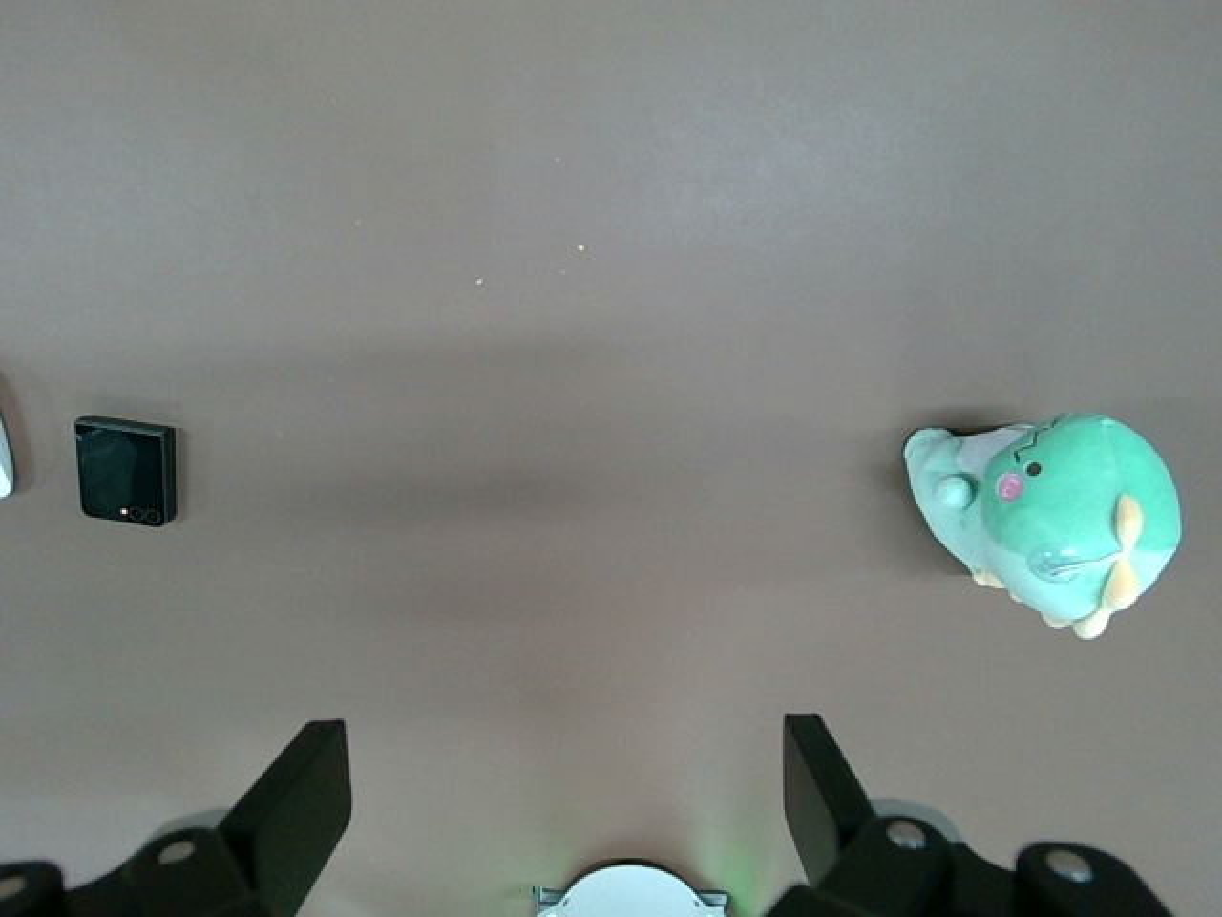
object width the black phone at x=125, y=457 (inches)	3.0
